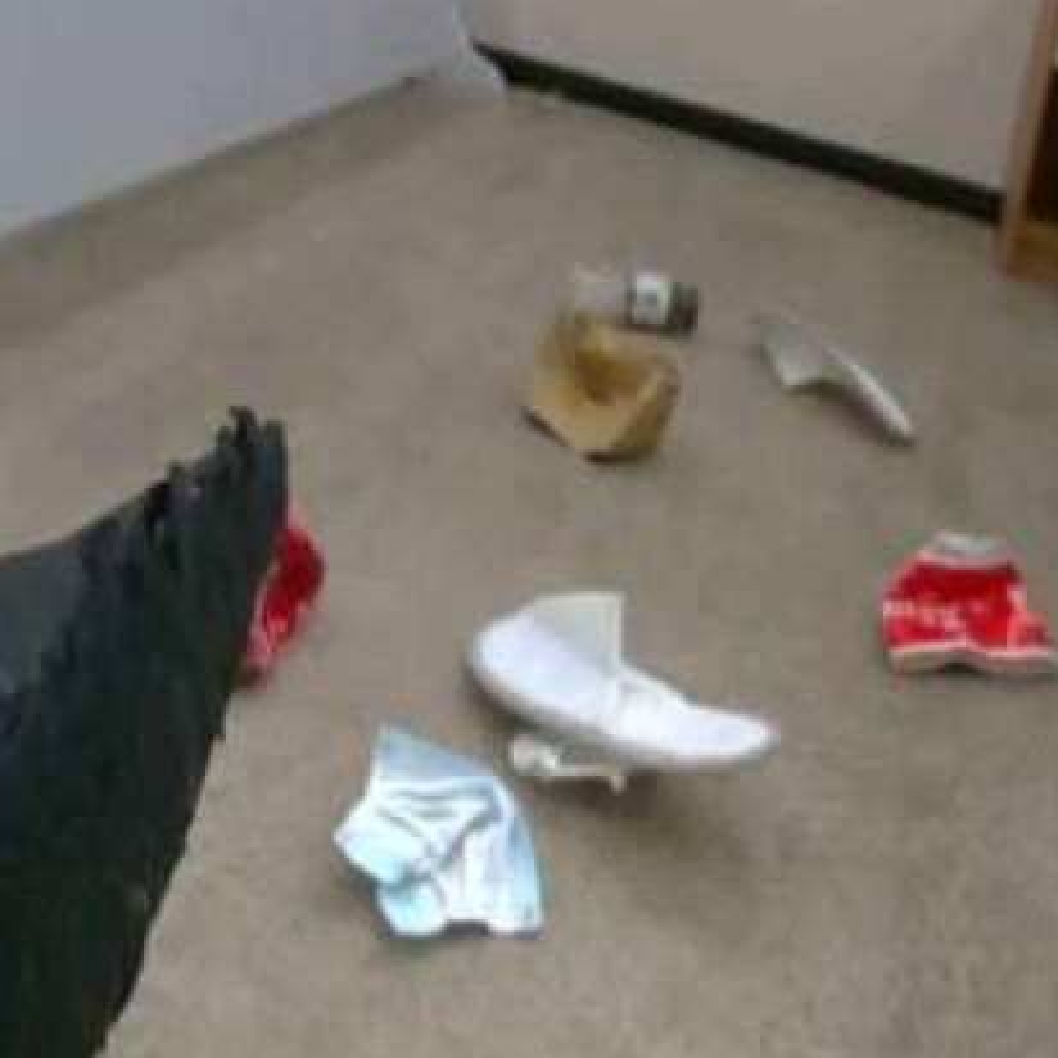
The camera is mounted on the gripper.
What's the actual width across the tissue in mm? Looks like 120 millimeters.
From this vantage point, how far off is the tissue in mm? Maybe 759 millimeters.
